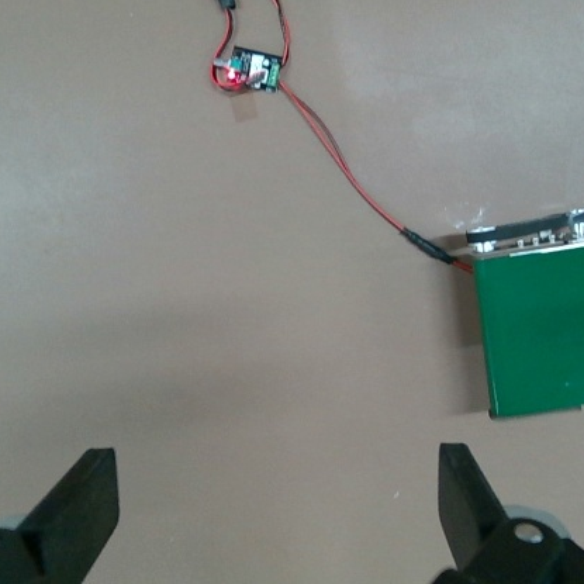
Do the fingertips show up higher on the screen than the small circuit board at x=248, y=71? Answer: no
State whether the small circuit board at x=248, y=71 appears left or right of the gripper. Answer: left
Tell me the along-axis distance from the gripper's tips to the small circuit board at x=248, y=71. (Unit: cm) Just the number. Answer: 38.6
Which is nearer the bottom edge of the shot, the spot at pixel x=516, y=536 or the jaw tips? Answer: the spot at pixel x=516, y=536
